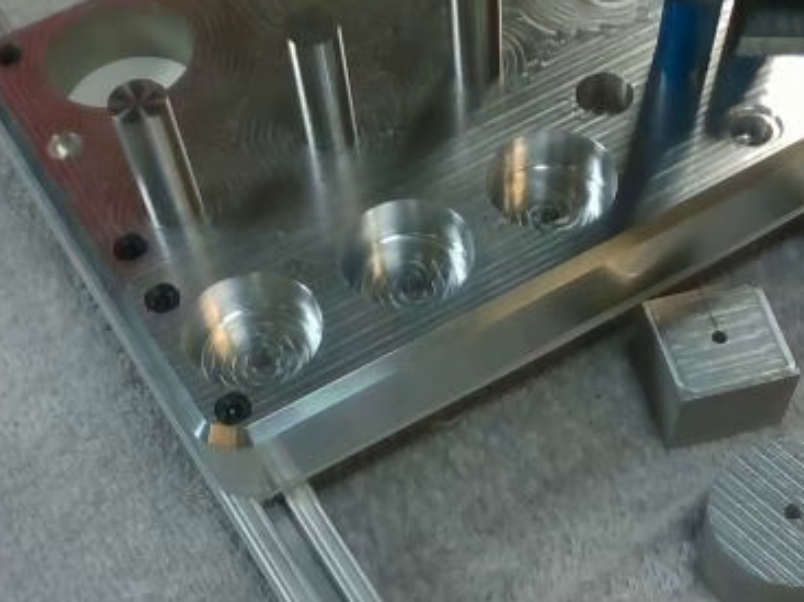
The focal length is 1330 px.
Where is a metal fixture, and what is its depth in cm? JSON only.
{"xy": [426, 274], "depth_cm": 40.2}
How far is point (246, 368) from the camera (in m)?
0.383
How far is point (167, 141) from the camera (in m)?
0.377
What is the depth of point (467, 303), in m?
0.390
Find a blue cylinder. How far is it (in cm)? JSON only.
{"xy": [686, 79], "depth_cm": 42.9}
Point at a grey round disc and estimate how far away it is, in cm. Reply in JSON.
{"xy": [783, 526], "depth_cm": 38.4}
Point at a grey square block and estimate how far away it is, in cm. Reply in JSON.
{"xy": [717, 364], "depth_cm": 41.1}
